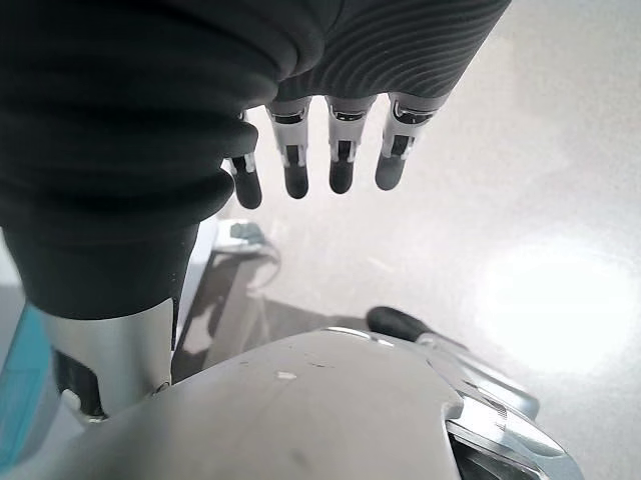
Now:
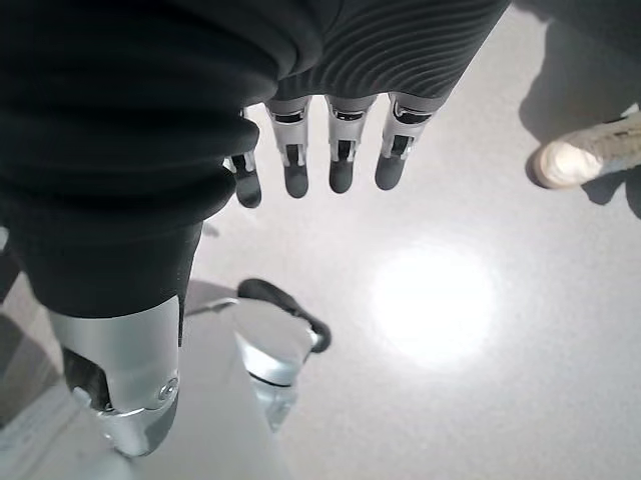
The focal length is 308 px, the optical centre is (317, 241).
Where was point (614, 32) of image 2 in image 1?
out of view
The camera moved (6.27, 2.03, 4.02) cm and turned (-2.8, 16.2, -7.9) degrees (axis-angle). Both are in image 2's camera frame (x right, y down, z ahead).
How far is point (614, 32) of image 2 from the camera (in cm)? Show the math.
Match in image 1: out of view, so can't triangulate
Depth ≈ 60.3 cm
